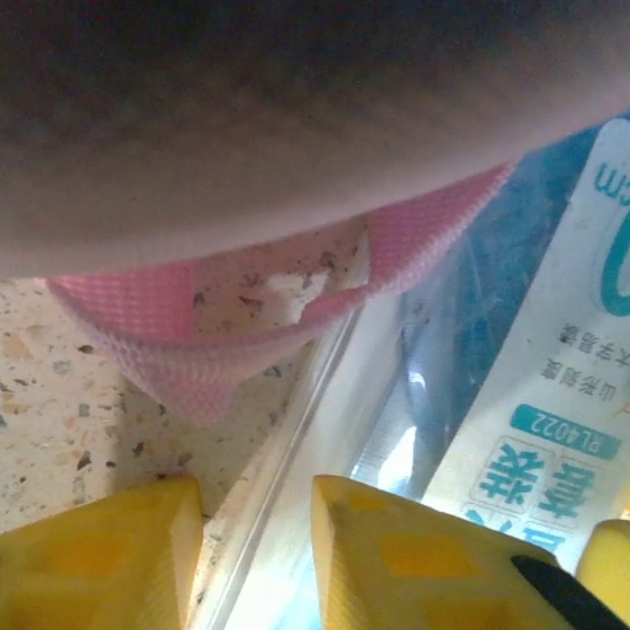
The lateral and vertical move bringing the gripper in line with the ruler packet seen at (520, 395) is 5.7 cm right and 0.8 cm up.
